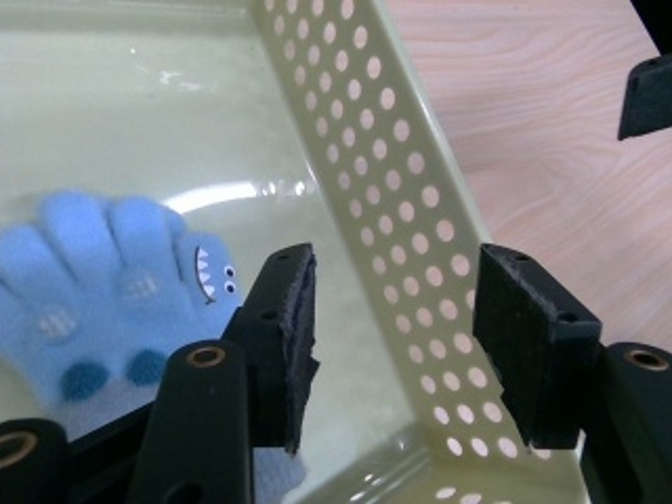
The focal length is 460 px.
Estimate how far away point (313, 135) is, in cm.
23.7
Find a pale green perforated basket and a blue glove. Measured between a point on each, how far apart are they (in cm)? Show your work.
Pale green perforated basket: pixel (238, 110), depth ~ 23.5 cm
Blue glove: pixel (95, 288), depth ~ 16.2 cm
Gap across the image ~ 9.2 cm
Depth gap = 23.5 - 16.2 = 7.3 cm
Straight-line distance = sqrt(gap across the image**2 + depth gap**2) = sqrt(9.2**2 + 7.3**2) = 11.7 cm
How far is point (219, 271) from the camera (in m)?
0.185
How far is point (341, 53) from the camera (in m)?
0.207
